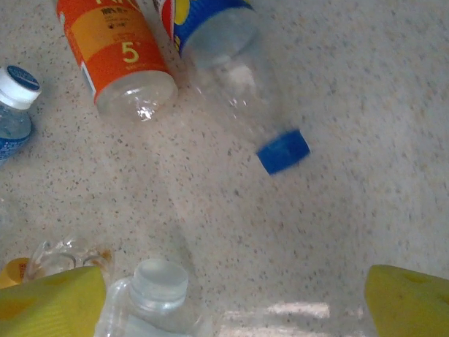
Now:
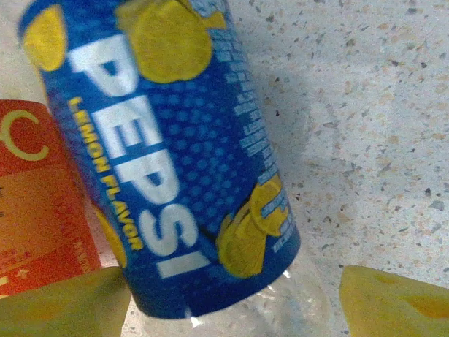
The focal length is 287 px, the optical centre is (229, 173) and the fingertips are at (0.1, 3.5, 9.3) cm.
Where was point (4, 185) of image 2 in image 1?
[127, 10]
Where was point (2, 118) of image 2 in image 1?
out of view
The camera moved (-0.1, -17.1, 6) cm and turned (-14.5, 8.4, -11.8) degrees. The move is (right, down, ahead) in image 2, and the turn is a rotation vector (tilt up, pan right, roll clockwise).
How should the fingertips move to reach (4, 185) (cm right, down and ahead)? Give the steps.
In image 1: (127, 10)
Lens distortion: small
Corrected for the turn = (127, 10) rotated by (14.5, -8.4, 11.8) degrees = (103, -152)
Disparity in y = -152 - 185 = -337 px
Pixels from centre = -152 - 173 = -325 px
Depth = (focal length * move down - pixels from centre * move ahead) / disparity = (287 * (-17.1) - (-325) * 6) / (-337) = (-4907.7 - (-1950)) / (-337) = -2957.7 / (-337) = 8.8 cm
Right of the camera = (x - centre x) * depth / focal length = (4 - 229) * 8.8 / 287 = -6.9 cm
Down from the camera = (y - centre y) * depth / focal length = (185 - 173) * 8.8 / 287 = 0.4 cm
Offset = (right, down, depth) - fingertips = (-6.9, 0.4, 8.8) - (0.1, 3.5, 9.3) = (-7.0, -3.1, -0.5) cm
Would closing now pinch that exact spot? no
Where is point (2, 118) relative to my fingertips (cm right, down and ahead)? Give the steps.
In image 1: out of view, so can't triangulate
Estimated depth: about 8.8 cm
Right of the camera = (x - centre x) * depth / focal length = (2 - 229) * 8.8 / 287 = -7.0 cm
Down from the camera = (y - centre y) * depth / focal length = (118 - 173) * 8.8 / 287 = -1.7 cm
Offset = (right, down, depth) - fingertips = (-7.0, -1.7, 8.8) - (0.1, 3.5, 9.3) = (-7.1, -5.2, -0.5) cm
Would closing now pinch that exact spot? no
